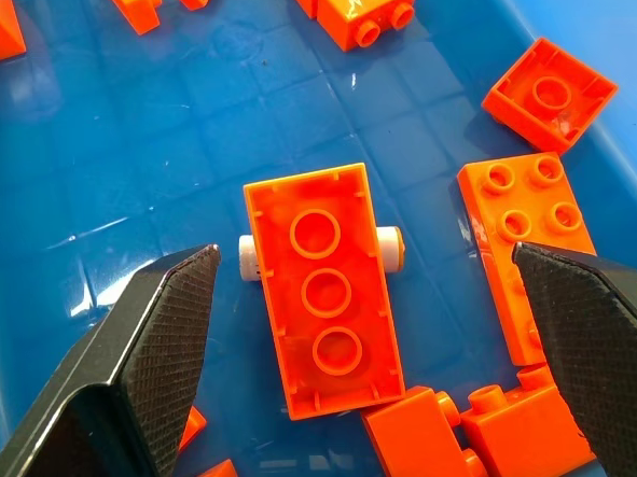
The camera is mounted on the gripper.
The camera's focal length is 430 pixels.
What depth does the camera see the point at (557, 92) at? Answer in millimeters. Leave out the unit.
140
Tell which is farther away: the point at (467, 411) or the point at (109, 347).
point at (467, 411)
From the camera's point of view, is the point at (521, 464) or the point at (153, 178) farther away?
point at (153, 178)
